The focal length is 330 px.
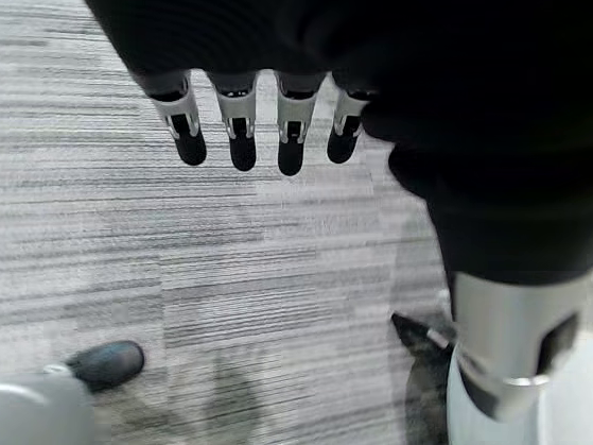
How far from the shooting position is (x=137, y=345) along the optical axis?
20.09 inches

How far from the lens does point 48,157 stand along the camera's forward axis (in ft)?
1.861

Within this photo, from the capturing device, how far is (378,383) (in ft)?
1.928

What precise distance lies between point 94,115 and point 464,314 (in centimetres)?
69.9

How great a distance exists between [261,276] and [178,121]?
18.52 inches

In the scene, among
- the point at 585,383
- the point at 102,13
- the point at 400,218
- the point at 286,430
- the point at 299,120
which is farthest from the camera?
the point at 400,218

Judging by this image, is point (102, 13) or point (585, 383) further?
point (585, 383)

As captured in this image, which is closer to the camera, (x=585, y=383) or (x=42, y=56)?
(x=585, y=383)

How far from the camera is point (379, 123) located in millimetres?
69

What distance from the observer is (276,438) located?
525 mm

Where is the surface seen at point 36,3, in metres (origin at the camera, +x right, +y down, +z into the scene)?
(-0.505, -0.424, 0.651)

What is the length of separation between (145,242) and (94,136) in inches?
8.57

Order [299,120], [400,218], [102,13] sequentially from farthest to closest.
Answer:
1. [400,218]
2. [299,120]
3. [102,13]

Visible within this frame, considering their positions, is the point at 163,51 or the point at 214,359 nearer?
the point at 163,51

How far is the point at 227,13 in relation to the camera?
0.066m

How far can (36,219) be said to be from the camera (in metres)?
0.534

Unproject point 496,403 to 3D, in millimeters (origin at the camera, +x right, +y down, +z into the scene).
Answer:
(66, 59, 108)

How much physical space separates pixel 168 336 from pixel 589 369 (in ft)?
1.758

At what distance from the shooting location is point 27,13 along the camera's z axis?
0.639 m

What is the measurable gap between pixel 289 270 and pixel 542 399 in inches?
15.39

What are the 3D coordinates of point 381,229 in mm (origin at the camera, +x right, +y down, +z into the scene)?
(172, 16, 678)

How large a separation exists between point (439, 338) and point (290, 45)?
664 mm

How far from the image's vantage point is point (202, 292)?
562mm
